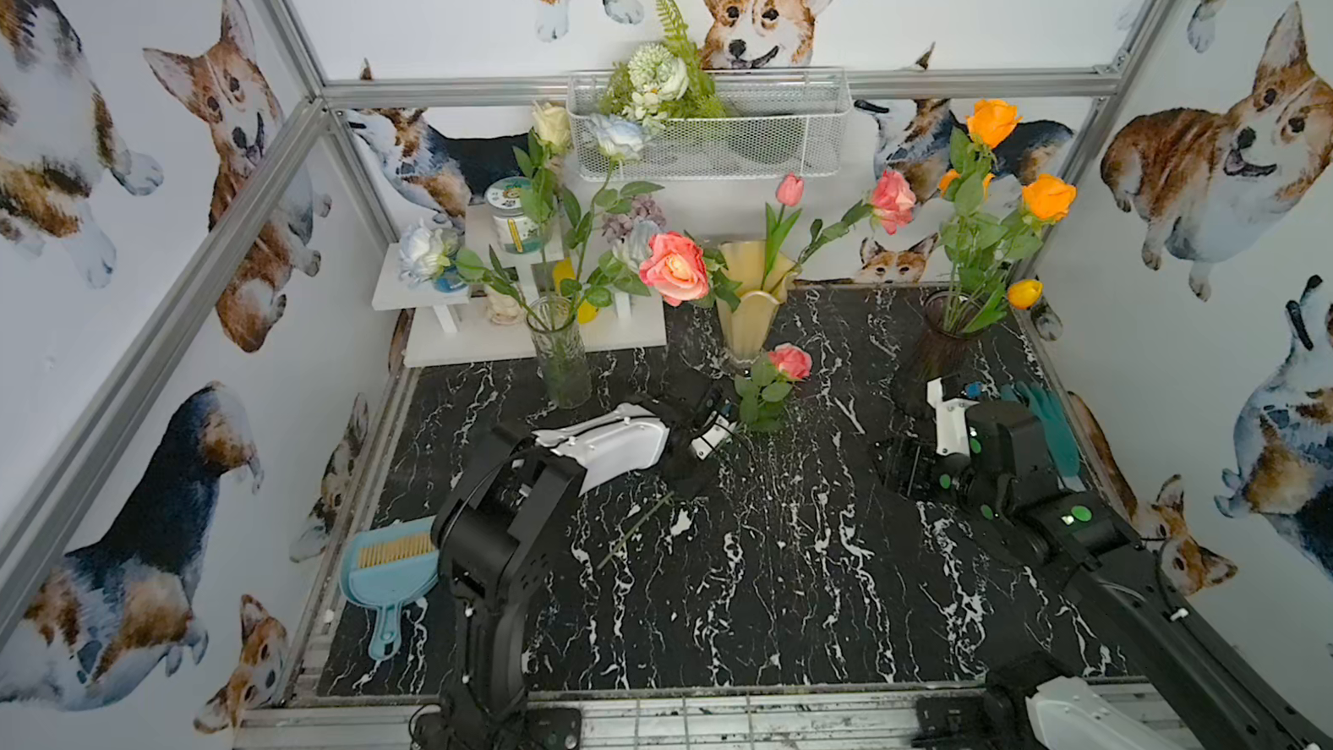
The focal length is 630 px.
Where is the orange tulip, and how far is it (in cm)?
(1023, 295), 80.7 cm
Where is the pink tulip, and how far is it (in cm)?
(789, 190), 90.5 cm
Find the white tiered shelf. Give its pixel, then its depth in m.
(516, 292), 0.916 m
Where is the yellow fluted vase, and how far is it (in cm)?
(748, 328), 100.7 cm
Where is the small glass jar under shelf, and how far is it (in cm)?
(498, 309), 117.4 cm
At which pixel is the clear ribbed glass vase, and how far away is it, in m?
(567, 377), 1.011 m
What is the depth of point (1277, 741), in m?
0.42
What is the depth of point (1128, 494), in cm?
98.7
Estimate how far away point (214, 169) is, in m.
0.74
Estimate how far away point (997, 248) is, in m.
0.90
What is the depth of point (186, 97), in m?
0.70
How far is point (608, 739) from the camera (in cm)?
76.5
